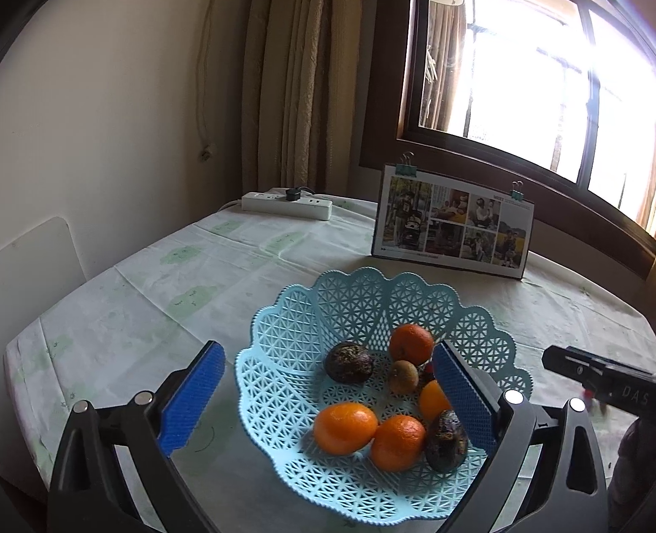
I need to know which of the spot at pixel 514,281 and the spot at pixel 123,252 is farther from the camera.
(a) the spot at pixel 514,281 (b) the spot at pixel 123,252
b
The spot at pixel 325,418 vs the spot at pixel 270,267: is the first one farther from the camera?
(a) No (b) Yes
a
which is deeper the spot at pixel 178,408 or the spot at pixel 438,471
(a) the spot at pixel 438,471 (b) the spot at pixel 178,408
a
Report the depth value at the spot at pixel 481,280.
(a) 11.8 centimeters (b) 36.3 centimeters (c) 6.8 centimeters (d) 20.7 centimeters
b
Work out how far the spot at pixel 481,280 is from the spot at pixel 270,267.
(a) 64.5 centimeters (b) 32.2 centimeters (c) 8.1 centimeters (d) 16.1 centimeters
b
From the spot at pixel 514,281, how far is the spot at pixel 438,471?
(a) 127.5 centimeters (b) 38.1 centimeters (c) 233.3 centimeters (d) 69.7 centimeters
b
